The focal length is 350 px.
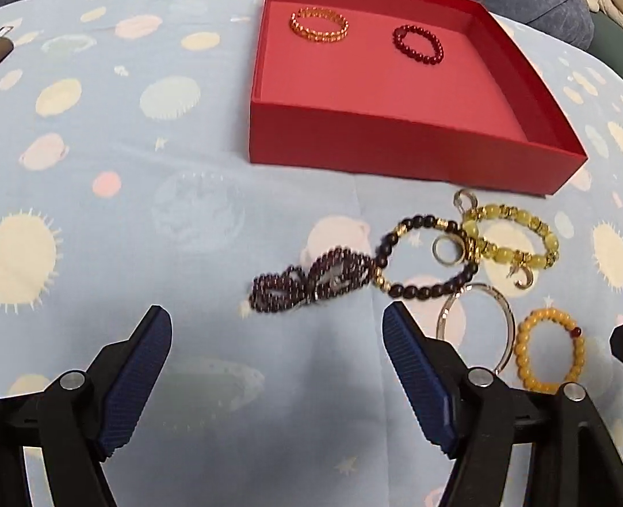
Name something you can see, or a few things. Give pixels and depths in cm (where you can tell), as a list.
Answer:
- thin bangle (508, 317)
- dark bead bracelet (418, 291)
- red tray (389, 138): 18.8 cm
- gold bead bracelet (320, 24)
- purple bead strand (309, 282)
- yellow jade bracelet (545, 236)

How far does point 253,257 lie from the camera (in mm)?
187

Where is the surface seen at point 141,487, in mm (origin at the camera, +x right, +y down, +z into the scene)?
(-76, 115, 128)

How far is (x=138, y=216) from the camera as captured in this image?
0.606ft

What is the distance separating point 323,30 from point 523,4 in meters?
0.93

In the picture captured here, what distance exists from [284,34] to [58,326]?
0.30m

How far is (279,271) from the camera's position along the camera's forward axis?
0.19m

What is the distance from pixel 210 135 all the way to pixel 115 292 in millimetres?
118

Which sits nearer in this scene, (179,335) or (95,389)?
(95,389)

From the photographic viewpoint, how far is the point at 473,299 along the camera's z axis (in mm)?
195

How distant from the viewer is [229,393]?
0.16 meters

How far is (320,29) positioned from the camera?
29.1cm

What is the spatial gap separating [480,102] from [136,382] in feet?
1.08

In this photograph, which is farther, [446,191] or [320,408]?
[446,191]

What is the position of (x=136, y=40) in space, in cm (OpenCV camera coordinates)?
(-16.1, -19.6, 25.6)

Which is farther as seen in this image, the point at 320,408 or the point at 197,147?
the point at 197,147

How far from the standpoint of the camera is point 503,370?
179 millimetres

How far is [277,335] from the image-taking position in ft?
0.56
